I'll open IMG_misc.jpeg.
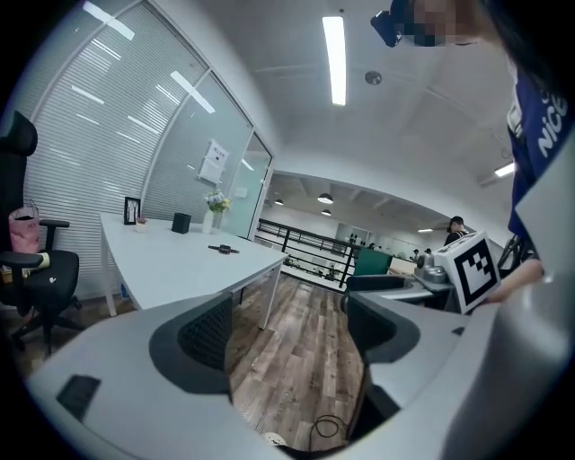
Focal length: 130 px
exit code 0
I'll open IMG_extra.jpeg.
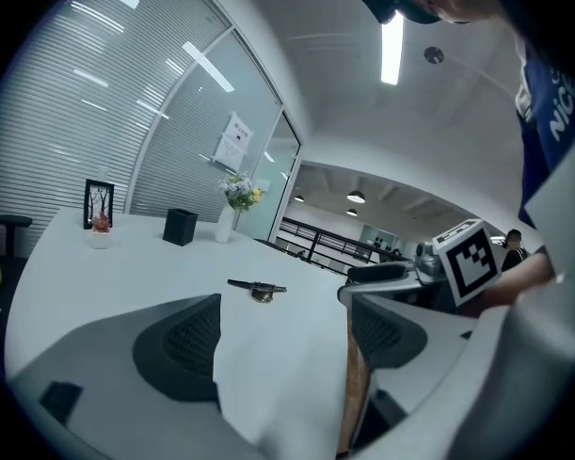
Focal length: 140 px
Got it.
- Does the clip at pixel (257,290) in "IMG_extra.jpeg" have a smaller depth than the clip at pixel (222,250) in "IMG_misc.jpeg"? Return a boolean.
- True
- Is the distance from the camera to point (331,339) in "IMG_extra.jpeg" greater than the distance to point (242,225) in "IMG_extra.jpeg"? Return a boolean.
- False
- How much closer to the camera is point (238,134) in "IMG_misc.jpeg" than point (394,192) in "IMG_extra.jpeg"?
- 2.06 meters.
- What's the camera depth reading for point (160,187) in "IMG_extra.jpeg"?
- 0.74 meters.
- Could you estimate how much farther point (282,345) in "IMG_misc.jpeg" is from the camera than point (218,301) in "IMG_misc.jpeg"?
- 0.86 meters.
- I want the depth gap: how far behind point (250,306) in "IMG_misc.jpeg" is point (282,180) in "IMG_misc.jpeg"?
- 3.52 meters.
